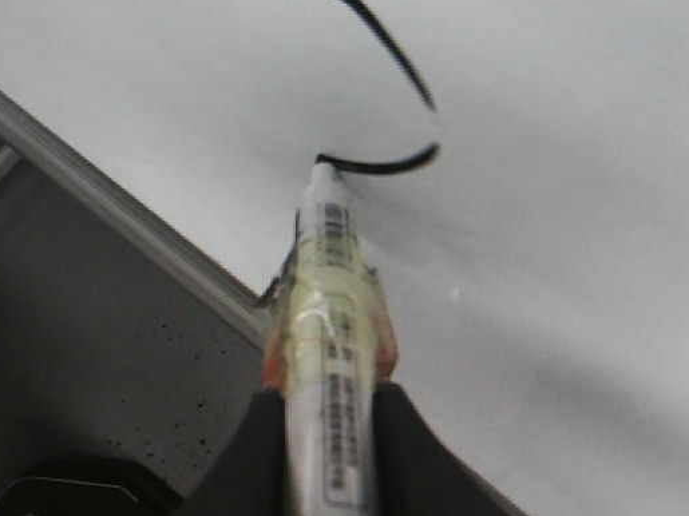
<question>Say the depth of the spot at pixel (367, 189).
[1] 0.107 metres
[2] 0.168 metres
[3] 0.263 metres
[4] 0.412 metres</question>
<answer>[2]</answer>
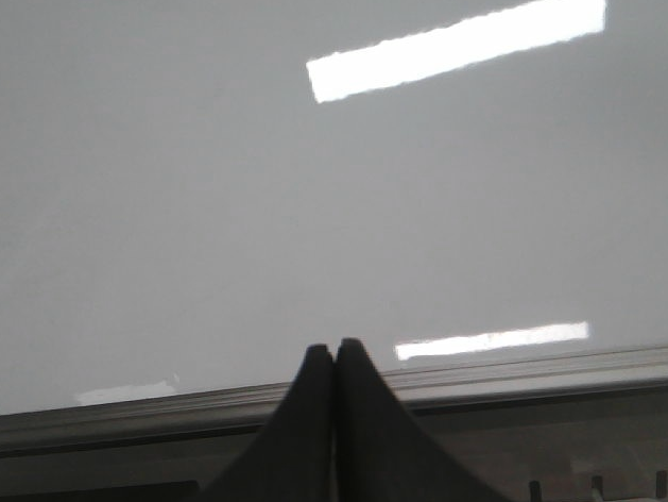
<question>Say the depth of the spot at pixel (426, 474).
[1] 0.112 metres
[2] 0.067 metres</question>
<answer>[2]</answer>
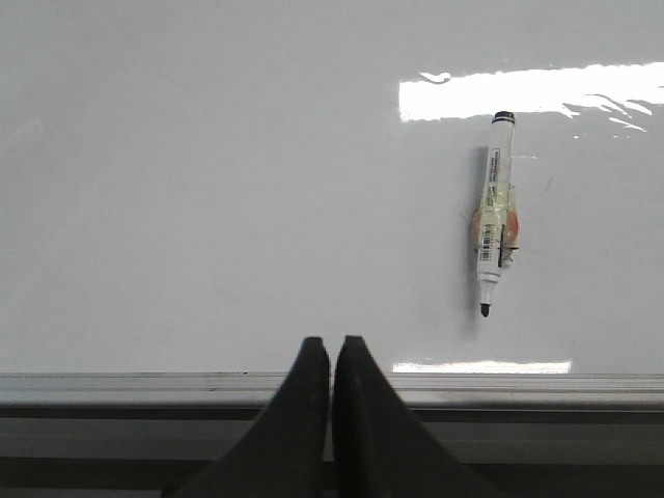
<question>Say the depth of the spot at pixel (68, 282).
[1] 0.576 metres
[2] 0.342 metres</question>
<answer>[2]</answer>
